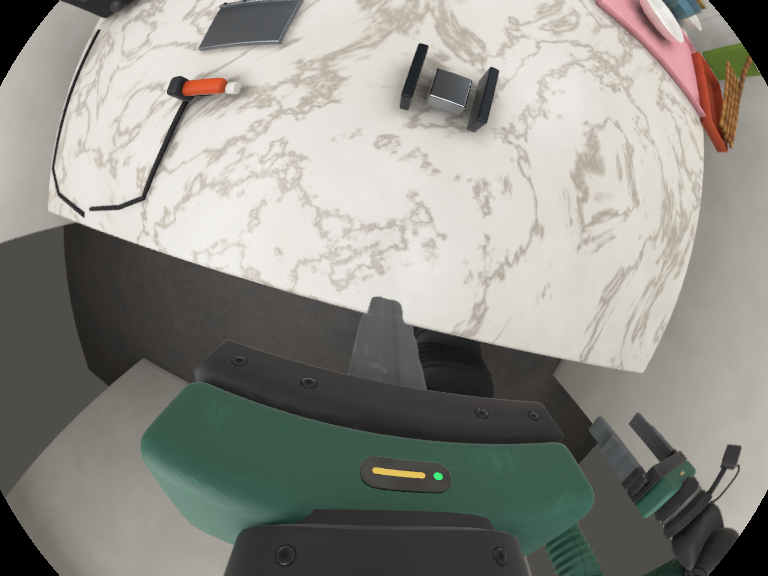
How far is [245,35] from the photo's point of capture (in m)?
0.241

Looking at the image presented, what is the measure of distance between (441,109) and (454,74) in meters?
0.056

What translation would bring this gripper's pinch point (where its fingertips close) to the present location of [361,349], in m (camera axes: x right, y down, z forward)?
(-0.009, 0.008, -0.076)

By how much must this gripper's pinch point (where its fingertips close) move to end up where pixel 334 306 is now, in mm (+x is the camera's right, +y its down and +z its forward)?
(-251, 76, 1126)

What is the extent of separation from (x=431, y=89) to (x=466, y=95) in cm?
4.7

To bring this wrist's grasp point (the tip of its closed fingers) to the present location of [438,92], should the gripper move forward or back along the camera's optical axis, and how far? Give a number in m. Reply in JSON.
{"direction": "forward", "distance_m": 0.079}

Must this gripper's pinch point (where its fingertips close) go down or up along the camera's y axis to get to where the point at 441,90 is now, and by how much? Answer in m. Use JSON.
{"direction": "up", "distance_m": 0.272}

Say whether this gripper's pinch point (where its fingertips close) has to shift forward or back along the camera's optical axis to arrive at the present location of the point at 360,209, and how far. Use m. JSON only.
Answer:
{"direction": "forward", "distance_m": 0.167}

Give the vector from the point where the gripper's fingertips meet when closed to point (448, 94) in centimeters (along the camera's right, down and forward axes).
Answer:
(8.4, -26.7, 8.0)

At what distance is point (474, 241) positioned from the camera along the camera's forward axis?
364 mm

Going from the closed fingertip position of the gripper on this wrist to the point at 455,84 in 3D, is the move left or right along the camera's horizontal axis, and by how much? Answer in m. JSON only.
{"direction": "right", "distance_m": 0.094}

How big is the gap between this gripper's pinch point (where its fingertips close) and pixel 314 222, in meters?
0.228

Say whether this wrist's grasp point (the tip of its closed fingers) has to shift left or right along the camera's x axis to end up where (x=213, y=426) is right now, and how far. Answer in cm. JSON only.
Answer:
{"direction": "left", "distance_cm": 3.4}

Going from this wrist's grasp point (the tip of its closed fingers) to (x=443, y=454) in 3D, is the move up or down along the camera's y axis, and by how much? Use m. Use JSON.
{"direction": "down", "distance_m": 0.019}

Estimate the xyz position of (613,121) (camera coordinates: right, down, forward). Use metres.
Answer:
(0.434, -0.315, 0.284)

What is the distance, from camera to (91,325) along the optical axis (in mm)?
1413

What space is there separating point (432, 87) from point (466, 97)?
46 mm

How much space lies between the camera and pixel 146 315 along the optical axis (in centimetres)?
135.1

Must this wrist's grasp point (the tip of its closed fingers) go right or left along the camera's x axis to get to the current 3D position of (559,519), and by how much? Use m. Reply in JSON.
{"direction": "right", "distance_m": 0.041}

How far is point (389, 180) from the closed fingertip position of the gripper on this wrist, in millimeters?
227
